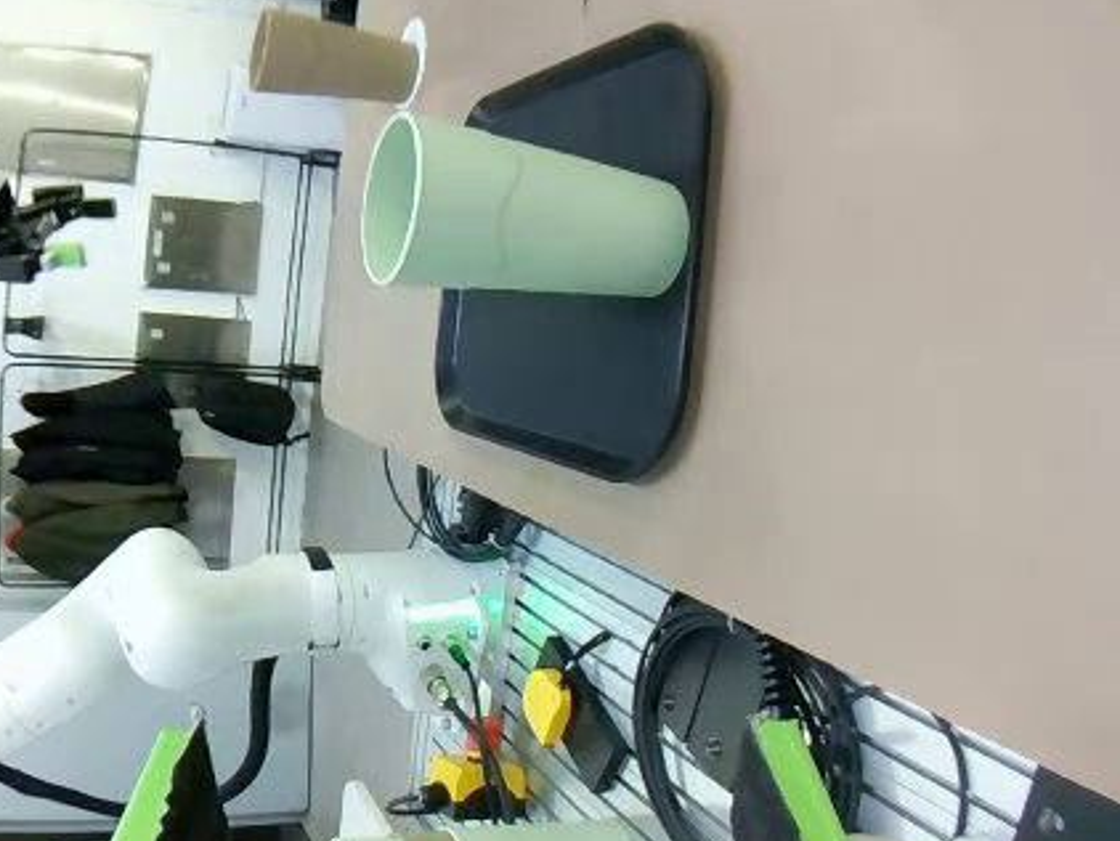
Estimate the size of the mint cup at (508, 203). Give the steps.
Actual size ≈ 17.3 cm
Endpoints: (365, 197), (689, 212)
Size in the image = √((689 − 365)² + (212 − 197)²) = 324 px
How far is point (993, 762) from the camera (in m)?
0.447
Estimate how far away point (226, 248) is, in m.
4.275
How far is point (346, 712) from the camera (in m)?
4.093
